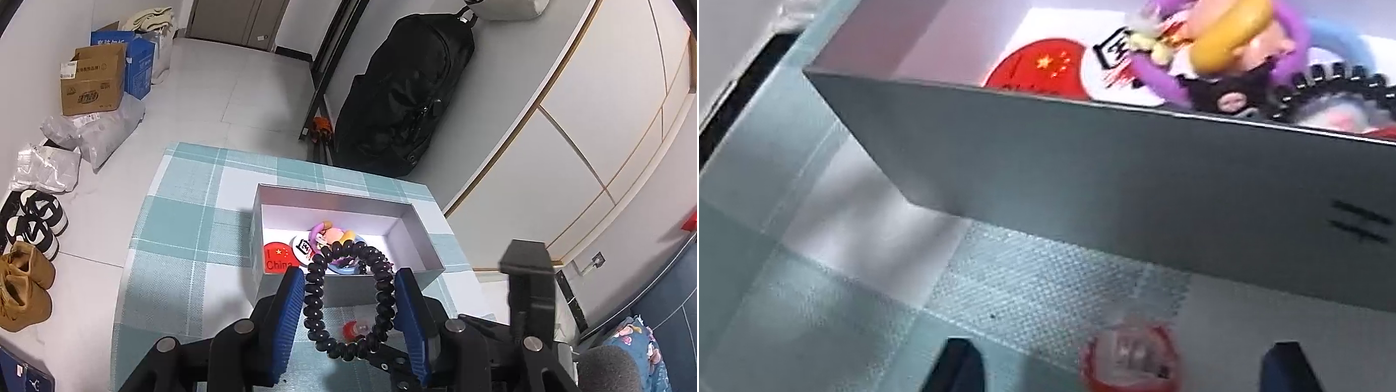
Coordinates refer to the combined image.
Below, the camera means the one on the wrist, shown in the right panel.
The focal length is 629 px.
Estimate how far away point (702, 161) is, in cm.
84.7
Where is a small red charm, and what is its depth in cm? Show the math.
Pixel: (1132, 366)
Edges: (1086, 386), (1177, 352)
Size in the image = sqrt((1177 - 1086)**2 + (386 - 352)**2) = 97 px
Real size ~ 2.2 cm
Depth = focal length * real size / size in the image = 629 * 2.2 / 97 = 14.3 cm
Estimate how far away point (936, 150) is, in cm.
15.6
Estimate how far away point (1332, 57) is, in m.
0.19
